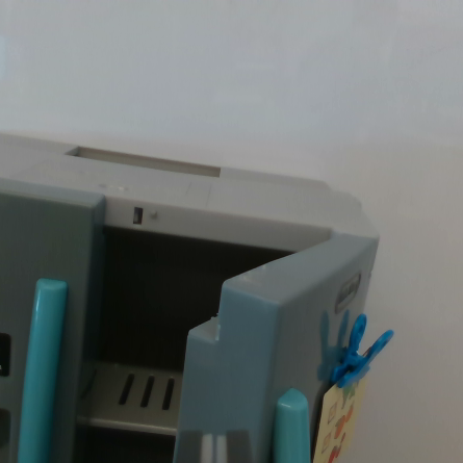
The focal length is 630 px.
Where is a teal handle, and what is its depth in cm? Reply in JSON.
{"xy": [42, 385], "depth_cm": 37.6}
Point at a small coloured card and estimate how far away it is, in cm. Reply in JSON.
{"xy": [338, 427], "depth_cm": 39.9}
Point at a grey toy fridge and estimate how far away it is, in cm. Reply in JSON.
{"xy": [193, 199], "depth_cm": 41.9}
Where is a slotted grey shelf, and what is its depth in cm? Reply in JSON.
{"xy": [135, 394], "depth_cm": 51.1}
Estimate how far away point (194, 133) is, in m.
0.583
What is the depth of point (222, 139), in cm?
58.3
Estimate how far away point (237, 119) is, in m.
0.577
